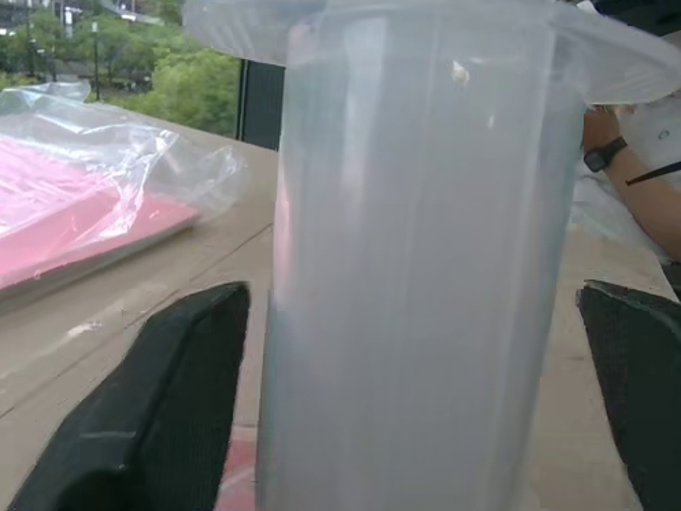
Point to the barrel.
(419, 295)

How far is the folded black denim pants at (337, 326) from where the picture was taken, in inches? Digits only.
not in view

